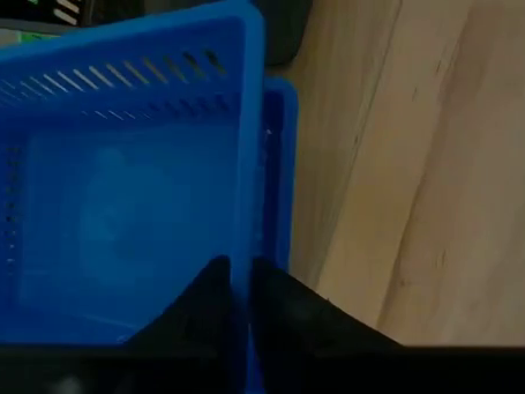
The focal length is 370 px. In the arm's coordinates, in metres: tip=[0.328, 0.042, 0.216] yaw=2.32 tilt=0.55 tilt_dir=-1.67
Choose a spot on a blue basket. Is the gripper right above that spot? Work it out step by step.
Blue basket: at (76, 179)
Spot straight below the gripper: (323, 247)
Error right in the image ≈ -0.108 m
Error up in the image ≈ 0.041 m
Image right, in the arm's axes = (cos(yaw), sin(yaw)) = (cos(2.32), sin(2.32)) = (-0.681, 0.732)
Image up, in the arm's axes = (-sin(yaw), cos(yaw)) = (-0.732, -0.681)
Move = error right * image right + error up * image up = -0.108 * (-0.681, 0.732) + 0.041 * (-0.732, -0.681) = (0.044, -0.107) m
Goal = tip + move = (0.328, 0.042) + (0.044, -0.107) = (0.372, -0.065) m
Length of the move = sqrt(0.044^2 + (-0.107)^2) = 0.116 m
Lined up (within 0.02 m)? 0.116 >= 0.02, so no
